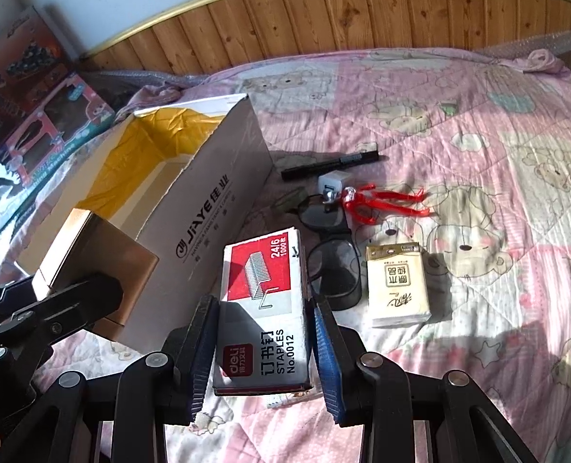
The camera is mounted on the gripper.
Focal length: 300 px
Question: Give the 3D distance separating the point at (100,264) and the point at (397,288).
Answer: 22.7cm.

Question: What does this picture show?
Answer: A black gripper is holding a small red and white box of staples above a pink patterned bedspread scattered with small items, next to an open cardboard box.

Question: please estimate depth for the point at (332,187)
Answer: 33.3cm.

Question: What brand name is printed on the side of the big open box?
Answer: JIAYE HE

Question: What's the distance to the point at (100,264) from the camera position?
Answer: 11.6cm.

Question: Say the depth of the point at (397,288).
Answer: 24.7cm.

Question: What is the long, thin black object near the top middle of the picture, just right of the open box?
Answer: It is a black pen or marker-like stick.

